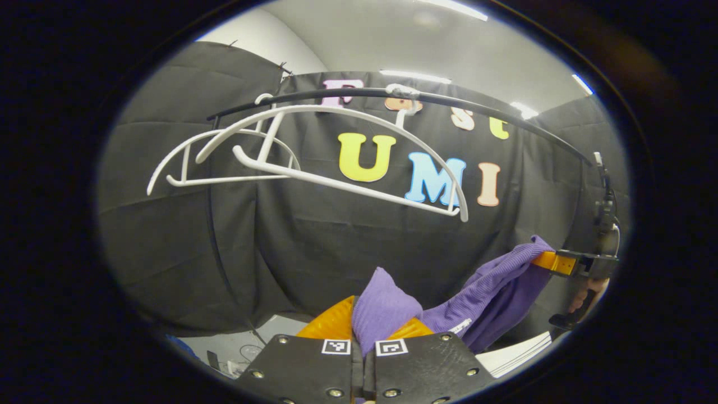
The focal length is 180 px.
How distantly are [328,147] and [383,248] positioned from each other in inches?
29.46

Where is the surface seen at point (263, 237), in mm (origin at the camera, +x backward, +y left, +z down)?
(-1020, 618, 233)

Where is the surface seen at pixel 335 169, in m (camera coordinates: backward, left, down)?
(-1.028, 0.138, -0.241)

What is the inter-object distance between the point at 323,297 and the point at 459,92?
1.775 metres

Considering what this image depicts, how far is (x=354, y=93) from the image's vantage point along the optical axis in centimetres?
22.7

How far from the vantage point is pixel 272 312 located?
41.95 inches

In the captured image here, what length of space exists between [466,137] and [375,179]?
2.083 feet

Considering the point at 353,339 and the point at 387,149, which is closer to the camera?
the point at 353,339

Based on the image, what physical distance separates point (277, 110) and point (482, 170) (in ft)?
3.575

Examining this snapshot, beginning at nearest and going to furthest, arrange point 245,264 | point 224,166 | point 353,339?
point 353,339 → point 224,166 → point 245,264

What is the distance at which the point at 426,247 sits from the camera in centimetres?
94.3

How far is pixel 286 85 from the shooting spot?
97.9 centimetres

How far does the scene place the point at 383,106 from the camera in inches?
38.34

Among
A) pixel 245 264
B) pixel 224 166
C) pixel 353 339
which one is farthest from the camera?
pixel 245 264

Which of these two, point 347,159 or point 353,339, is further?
point 347,159

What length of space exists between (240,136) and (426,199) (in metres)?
1.181

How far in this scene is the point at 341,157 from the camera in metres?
1.018

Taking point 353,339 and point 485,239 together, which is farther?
point 485,239

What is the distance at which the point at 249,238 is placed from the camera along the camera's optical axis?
95.9 cm

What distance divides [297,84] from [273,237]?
1.243 meters

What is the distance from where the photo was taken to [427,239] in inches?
36.92

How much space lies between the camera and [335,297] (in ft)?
3.348

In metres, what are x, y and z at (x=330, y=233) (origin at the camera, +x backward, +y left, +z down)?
(-0.992, 0.165, 0.183)
